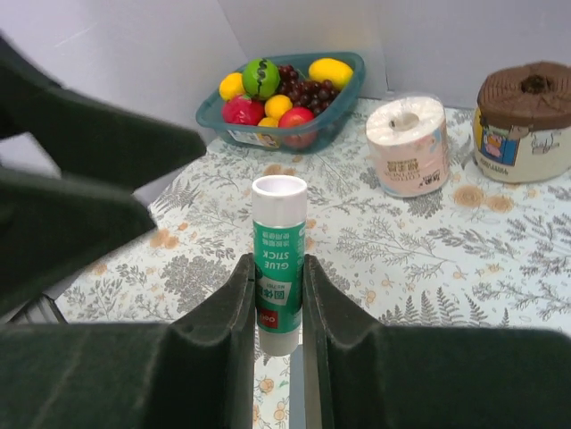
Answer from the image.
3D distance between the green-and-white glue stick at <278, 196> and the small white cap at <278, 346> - 6.3 cm.
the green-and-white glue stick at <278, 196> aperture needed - 1.7 cm.
